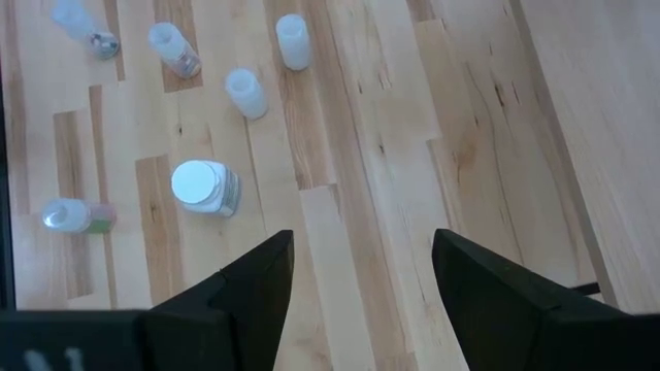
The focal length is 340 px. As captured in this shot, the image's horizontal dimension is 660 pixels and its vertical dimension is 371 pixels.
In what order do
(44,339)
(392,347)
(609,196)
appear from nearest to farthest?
(44,339) → (609,196) → (392,347)

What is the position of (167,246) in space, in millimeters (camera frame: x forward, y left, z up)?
(364, 182, -64)

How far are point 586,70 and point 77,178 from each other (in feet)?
1.638

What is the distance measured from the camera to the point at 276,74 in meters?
0.397

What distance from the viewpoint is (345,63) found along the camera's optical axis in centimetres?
40.0

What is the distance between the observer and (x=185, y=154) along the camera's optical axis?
0.381 m

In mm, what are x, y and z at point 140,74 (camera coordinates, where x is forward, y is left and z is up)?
(396, 231, 135)

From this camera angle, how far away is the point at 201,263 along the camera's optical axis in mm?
362

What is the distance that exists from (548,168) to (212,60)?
1.356 feet

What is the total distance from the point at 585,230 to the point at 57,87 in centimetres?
55.0

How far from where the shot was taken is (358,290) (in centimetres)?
35.9

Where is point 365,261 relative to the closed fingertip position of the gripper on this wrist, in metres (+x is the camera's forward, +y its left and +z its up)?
(0.254, -0.024, -0.061)

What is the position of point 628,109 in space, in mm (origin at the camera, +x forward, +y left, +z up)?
(240, -213, 57)

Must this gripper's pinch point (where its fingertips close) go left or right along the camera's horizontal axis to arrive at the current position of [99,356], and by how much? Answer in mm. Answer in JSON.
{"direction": "left", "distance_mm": 36}

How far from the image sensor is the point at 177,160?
380 millimetres

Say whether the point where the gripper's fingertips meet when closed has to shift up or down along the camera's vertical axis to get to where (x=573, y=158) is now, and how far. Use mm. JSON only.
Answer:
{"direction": "up", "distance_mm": 40}

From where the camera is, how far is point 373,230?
36.9cm

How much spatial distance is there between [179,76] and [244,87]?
120 millimetres

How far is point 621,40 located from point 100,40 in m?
0.515

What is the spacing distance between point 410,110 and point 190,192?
256mm

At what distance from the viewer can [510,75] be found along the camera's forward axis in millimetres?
400

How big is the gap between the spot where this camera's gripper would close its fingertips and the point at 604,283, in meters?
0.215

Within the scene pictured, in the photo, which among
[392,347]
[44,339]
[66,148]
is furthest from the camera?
[66,148]

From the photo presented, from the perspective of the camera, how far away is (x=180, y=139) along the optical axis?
0.383 metres

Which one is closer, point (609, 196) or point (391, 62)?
point (609, 196)

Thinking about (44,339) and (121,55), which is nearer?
(44,339)
